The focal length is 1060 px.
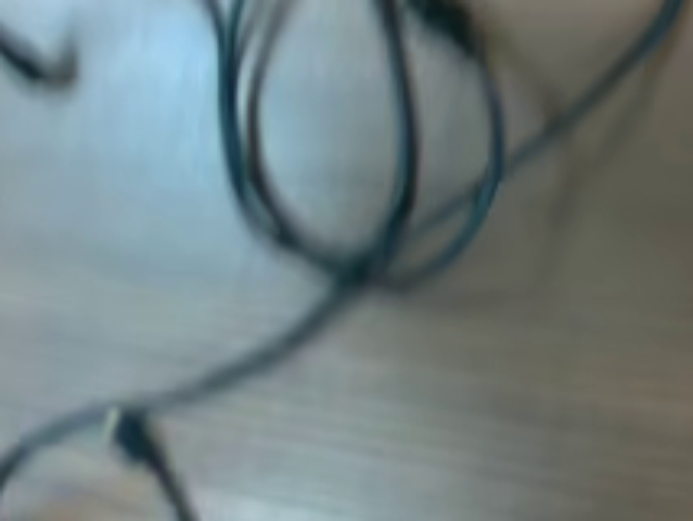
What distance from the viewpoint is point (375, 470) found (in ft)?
1.504

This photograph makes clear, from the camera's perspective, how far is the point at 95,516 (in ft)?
1.689

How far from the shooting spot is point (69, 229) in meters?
0.512

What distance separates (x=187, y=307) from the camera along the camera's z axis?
49.0cm

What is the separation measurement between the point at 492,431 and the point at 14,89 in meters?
0.284

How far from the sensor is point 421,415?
0.449 metres

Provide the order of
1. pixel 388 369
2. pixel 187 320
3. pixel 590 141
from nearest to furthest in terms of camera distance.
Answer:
pixel 590 141 < pixel 388 369 < pixel 187 320

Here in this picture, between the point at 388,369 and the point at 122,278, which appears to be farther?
the point at 122,278

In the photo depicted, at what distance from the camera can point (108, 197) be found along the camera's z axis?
0.502 meters

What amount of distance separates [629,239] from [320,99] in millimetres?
145

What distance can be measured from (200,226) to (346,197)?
7.3cm

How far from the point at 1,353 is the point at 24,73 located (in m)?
0.139

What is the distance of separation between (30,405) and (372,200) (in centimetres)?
20.7

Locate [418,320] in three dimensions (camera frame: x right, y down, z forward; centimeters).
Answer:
(3.1, 2.5, 44.7)

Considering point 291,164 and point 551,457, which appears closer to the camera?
point 551,457

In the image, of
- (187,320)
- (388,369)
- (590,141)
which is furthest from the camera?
(187,320)

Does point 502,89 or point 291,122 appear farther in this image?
point 291,122

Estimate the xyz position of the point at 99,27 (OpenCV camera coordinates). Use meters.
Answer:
(-0.116, -0.110, 0.500)

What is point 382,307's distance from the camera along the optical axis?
453mm

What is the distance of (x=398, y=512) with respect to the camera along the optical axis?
45.5 cm

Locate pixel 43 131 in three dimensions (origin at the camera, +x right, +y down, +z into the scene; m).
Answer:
(-0.146, -0.063, 0.515)

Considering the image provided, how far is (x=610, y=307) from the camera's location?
0.417 meters
